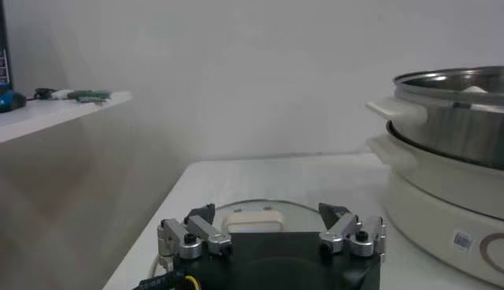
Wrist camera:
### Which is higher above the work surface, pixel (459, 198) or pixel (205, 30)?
Pixel (205, 30).

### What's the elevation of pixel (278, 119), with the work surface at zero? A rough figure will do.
Approx. 0.10 m.

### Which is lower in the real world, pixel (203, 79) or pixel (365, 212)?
Pixel (365, 212).

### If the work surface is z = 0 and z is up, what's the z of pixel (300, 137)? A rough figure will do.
Approx. 0.05 m.

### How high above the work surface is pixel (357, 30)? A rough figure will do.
Approx. 0.30 m.

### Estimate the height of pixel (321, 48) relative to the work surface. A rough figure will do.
Approx. 0.26 m.

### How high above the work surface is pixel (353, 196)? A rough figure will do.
Approx. 0.00 m.

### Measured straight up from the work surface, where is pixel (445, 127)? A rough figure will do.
Approx. 0.18 m.

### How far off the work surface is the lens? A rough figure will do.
Approx. 0.27 m.

